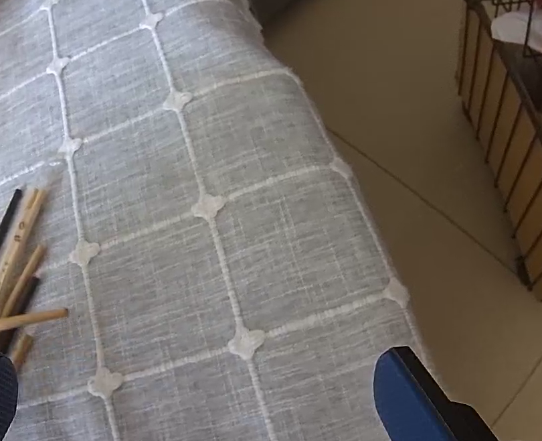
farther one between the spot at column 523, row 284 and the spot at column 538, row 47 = The spot at column 523, row 284
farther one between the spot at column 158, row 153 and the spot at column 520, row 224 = The spot at column 520, row 224
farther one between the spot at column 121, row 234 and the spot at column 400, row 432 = The spot at column 121, row 234
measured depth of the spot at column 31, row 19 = 13 in
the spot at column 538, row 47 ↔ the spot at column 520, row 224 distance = 7 in
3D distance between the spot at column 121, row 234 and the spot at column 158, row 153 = 2 in
